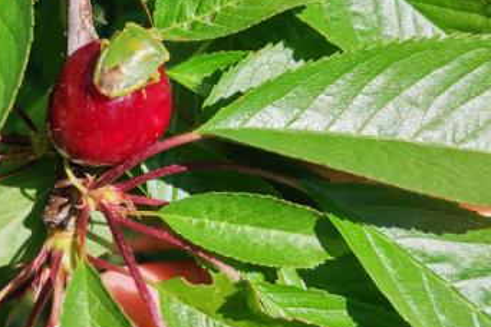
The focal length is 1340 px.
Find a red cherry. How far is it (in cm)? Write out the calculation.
Location: (104, 114)
Opposite edges: (50, 102), (167, 125)
Apparent size = √((167 - 50)² + (125 - 102)²) = 119 px
Actual size ≈ 2.2 cm
Distance = focal length · actual size / apparent size = 1340 · 2.2 / 119 = 24.8 cm
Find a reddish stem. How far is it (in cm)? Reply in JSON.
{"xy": [141, 284], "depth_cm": 24.9}
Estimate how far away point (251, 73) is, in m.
0.265
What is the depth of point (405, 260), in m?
0.253
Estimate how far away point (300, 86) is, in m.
0.250
